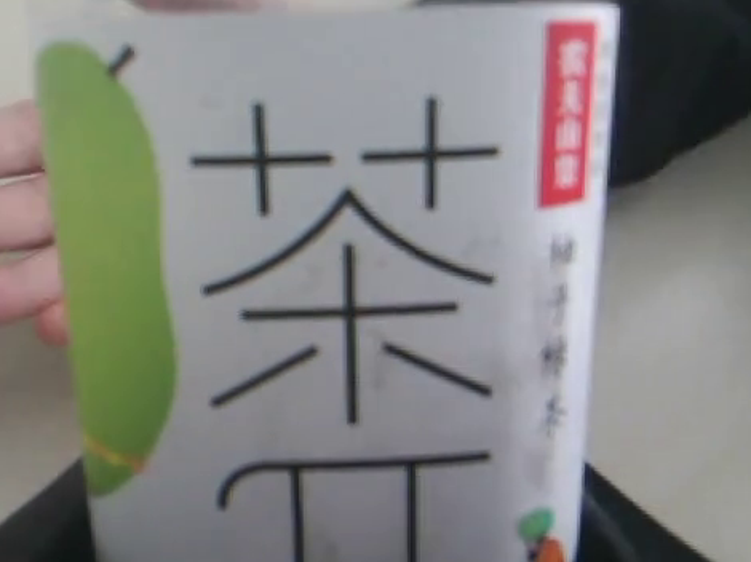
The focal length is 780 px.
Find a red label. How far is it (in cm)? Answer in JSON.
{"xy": [571, 39], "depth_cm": 7.0}
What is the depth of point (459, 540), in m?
0.08
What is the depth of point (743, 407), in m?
0.42
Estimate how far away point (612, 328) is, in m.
0.40
